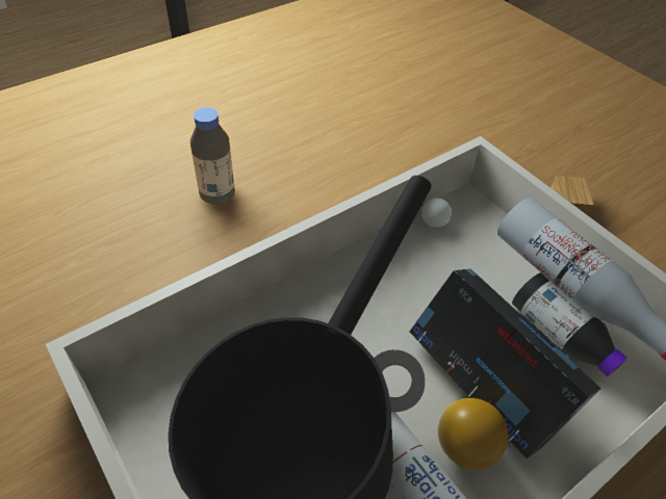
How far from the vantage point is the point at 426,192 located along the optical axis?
0.526m

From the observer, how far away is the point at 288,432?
509mm

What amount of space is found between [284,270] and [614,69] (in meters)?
0.795

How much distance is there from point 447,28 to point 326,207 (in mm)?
574

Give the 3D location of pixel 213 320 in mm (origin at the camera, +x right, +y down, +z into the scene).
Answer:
(-139, 83, 656)

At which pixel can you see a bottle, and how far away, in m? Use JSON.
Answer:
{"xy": [211, 157], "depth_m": 0.720}

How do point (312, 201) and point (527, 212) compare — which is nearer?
point (527, 212)

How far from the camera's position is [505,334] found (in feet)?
1.836

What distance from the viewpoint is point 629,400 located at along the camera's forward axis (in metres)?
0.616

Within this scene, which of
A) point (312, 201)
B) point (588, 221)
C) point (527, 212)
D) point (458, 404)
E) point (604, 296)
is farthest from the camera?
point (312, 201)

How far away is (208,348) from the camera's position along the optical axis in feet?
2.071

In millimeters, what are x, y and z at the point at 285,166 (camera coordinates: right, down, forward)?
(-71, -124, 841)

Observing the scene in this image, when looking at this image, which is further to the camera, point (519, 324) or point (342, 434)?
point (519, 324)

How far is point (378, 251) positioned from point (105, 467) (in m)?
0.295

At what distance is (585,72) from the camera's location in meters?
1.056

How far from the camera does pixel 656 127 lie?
95.3 cm

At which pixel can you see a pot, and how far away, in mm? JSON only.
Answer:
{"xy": [293, 399], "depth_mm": 529}

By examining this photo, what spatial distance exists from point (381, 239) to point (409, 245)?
0.252 metres

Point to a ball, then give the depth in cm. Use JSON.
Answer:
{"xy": [436, 212], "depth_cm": 74.2}

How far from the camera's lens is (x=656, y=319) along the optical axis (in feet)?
1.889
